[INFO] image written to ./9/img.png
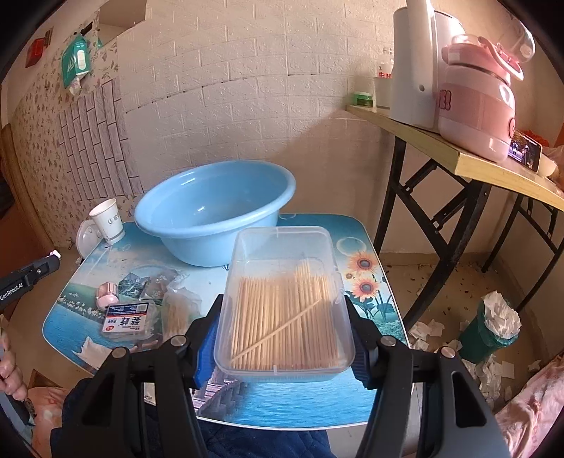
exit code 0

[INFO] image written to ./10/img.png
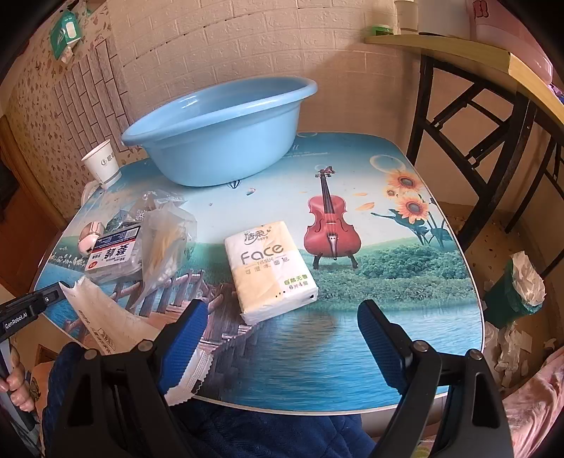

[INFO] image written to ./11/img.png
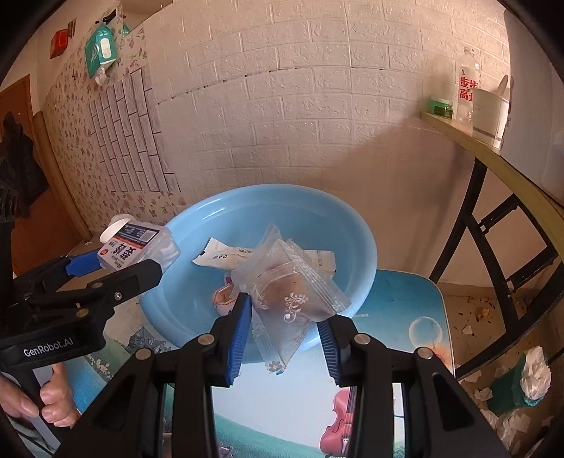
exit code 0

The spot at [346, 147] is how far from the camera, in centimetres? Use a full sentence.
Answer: The camera is separated from the spot at [346, 147] by 56.1 centimetres.
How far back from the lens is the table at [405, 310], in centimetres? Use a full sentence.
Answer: As far as I can tell, the table at [405, 310] is 23.6 centimetres from the camera.
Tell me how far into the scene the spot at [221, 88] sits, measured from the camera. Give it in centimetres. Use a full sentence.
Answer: From the lens, the spot at [221, 88] is about 52.7 centimetres away.
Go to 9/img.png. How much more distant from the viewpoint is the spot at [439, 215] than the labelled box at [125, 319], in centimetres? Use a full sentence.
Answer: Relative to the camera, the spot at [439, 215] is deeper than the labelled box at [125, 319] by 21.1 centimetres.
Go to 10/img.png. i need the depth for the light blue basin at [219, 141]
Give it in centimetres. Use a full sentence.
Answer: The distance between the camera and the light blue basin at [219, 141] comes out to 17.7 centimetres.
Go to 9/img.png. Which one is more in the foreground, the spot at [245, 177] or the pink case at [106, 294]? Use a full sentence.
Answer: Between the spot at [245, 177] and the pink case at [106, 294], the one more in the foreground is the pink case at [106, 294].
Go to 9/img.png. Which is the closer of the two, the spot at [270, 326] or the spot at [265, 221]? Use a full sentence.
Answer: Measured from the camera, the closer of the spot at [270, 326] and the spot at [265, 221] is the spot at [270, 326].
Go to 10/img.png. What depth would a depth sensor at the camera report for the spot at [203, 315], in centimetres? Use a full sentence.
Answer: The spot at [203, 315] lies at roughly 10.6 centimetres from the camera.
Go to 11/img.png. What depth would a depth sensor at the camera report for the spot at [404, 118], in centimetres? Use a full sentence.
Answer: The estimated depth of the spot at [404, 118] from the camera is 44.5 centimetres.
